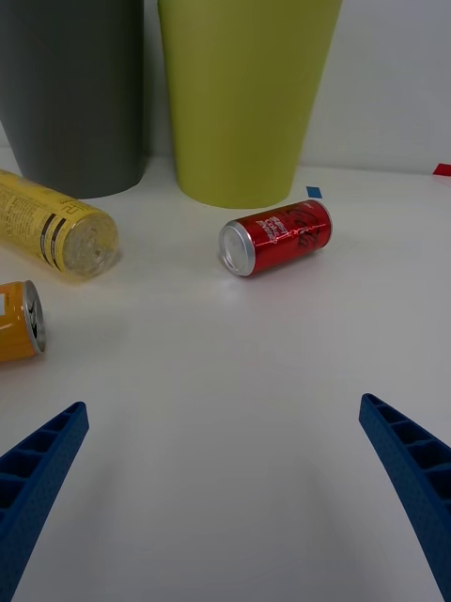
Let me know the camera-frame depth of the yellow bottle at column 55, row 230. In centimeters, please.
29.5cm.
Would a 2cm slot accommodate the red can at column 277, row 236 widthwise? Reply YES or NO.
NO.
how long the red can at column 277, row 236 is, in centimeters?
11.6cm.
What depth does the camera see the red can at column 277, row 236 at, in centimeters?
33.3cm.
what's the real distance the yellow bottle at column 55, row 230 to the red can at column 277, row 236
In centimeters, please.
18.7cm.
